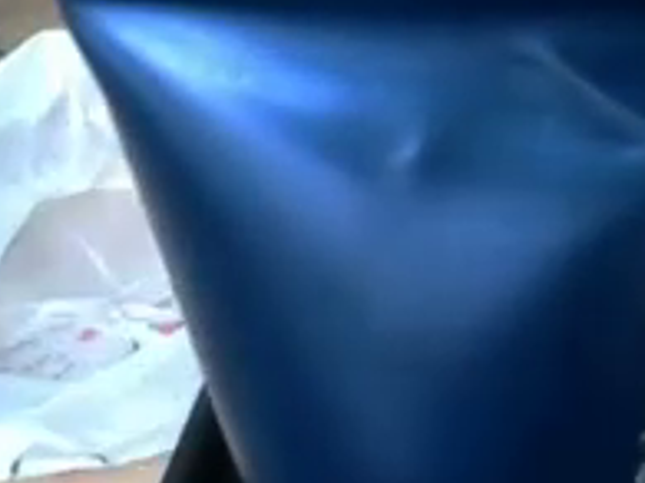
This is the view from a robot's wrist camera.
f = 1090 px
What's farther from the viewpoint: the spot at [484, 163] or the spot at [38, 461]?
A. the spot at [484, 163] B. the spot at [38, 461]
=> B
What's the camera's distance to the lotion tube at pixel [451, 180]?
A. 25mm B. 50mm
=> B
Give the depth of the spot at [107, 471] relative to the camera.
A. 419mm B. 604mm C. 290mm D. 872mm
=> A
What distance is the spot at [497, 428] from the camera at?
A. 55mm B. 91mm C. 20mm D. 33mm
=> A
Depth of the spot at [34, 378] from the viewer?
A. 513mm B. 1126mm
=> A
Estimate the distance between the camera and the spot at [405, 203].
A. 13mm B. 25mm C. 6mm D. 50mm
=> D
